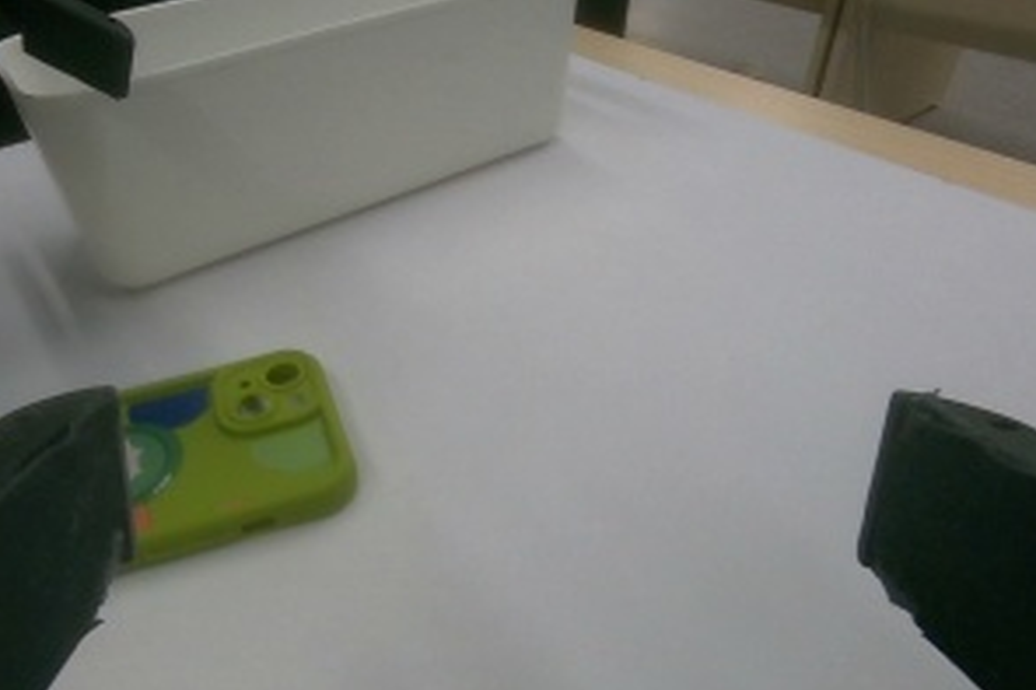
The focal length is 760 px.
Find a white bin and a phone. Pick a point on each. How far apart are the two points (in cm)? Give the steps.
White bin: at (348, 78), depth: about 33.8 cm
Phone: at (239, 464), depth: about 25.1 cm
Gap in the image plane: about 16.1 cm
Depth gap = 33.8 - 25.1 = 8.7 cm
Distance = sqrt(gap in the image plane^2 + depth gap^2) = sqrt(16.1^2 + 8.7^2) = 18.3 cm
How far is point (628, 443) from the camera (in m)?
0.26
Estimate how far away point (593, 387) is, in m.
0.28
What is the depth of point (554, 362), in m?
0.29
